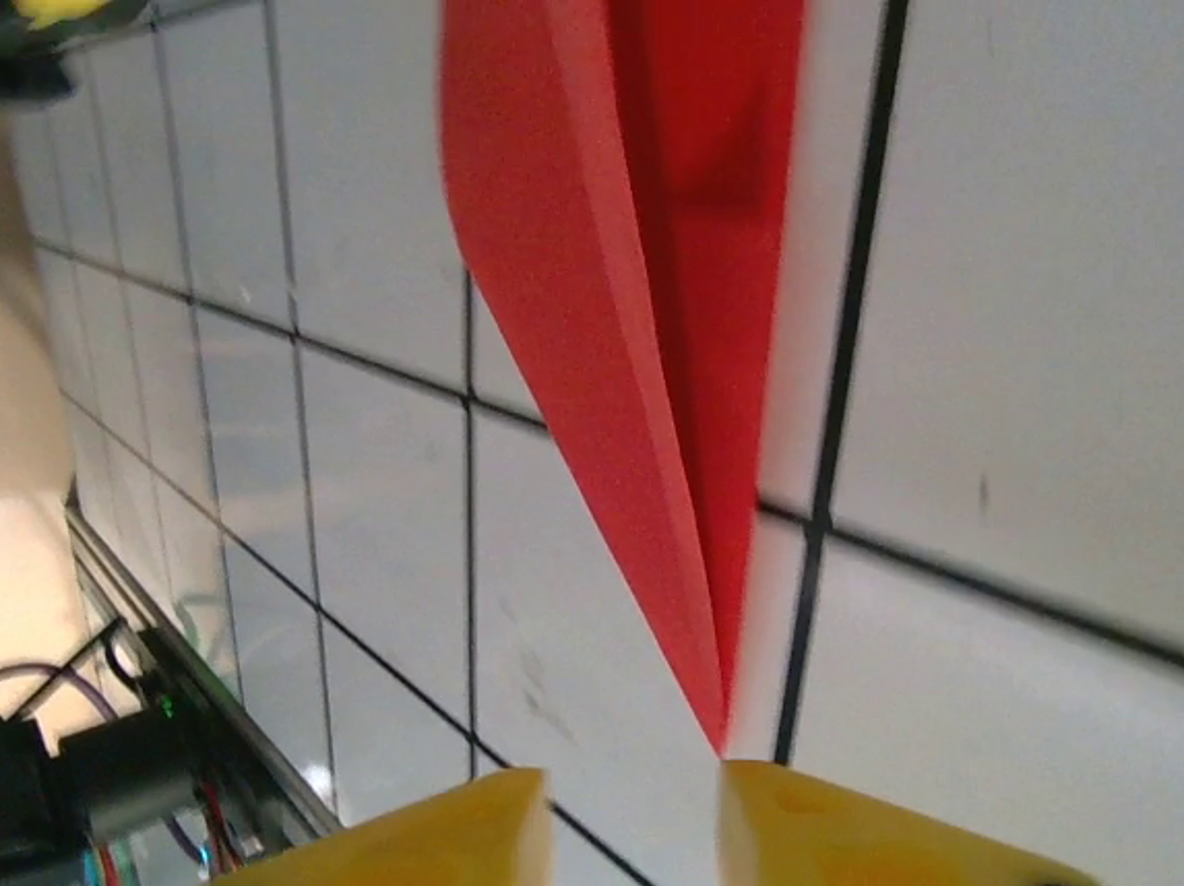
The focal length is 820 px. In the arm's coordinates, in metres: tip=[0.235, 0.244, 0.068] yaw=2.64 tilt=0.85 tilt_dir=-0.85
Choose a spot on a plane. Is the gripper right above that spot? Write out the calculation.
Plane: pixel (635, 310)
Where the gripper would land: (884, 665)
Error right in the picture ≈ -0.051 m
Error up in the picture ≈ 0.058 m
Picture right, in the arm's axes = (cos(yaw), sin(yaw)) = (cos(2.64), sin(2.64)) = (-0.877, 0.481)
Picture up, in the arm's axes = (-sin(yaw), cos(yaw)) = (-0.481, -0.877)
Move = error right × picture right + error up × picture up = -0.051 × (-0.877, 0.481) + 0.058 × (-0.481, -0.877) = (0.017, -0.075) m
Goal = tip + move = (0.235, 0.244) + (0.017, -0.075) = (0.252, 0.169) m
Distance to move = √(0.017² + (-0.075)²) = 0.077 m
Lined up (within 0.02 m)? 0.077 ≥ 0.02, so no
